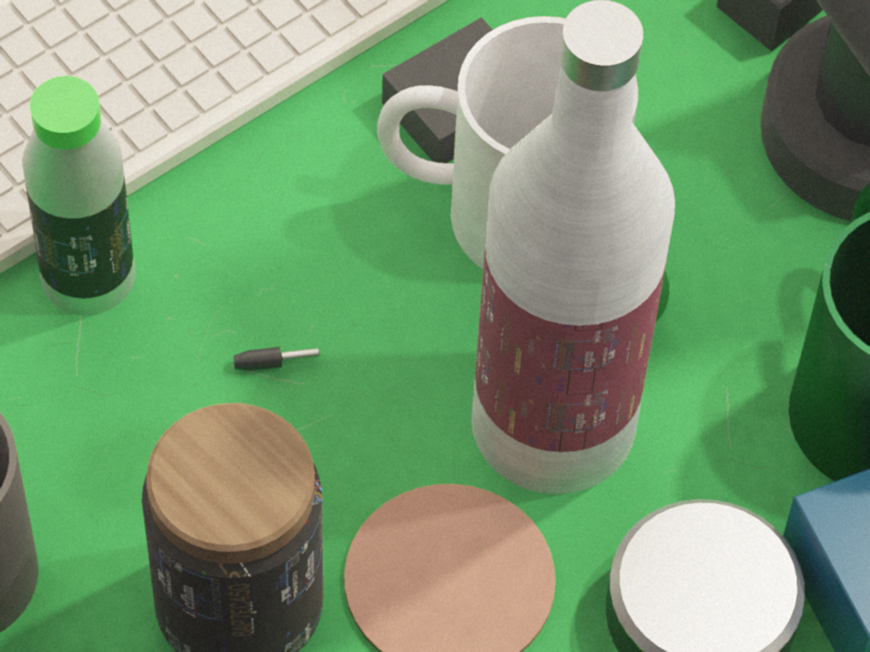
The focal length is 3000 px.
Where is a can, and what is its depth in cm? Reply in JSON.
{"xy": [703, 582], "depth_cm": 130.5}
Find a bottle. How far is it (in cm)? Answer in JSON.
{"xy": [573, 271], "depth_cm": 120.3}
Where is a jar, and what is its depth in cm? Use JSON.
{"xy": [234, 532], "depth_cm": 121.3}
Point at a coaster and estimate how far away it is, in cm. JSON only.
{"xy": [449, 573], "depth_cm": 133.9}
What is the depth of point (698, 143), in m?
1.466
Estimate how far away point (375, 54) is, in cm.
148.8
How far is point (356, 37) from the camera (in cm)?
147.6
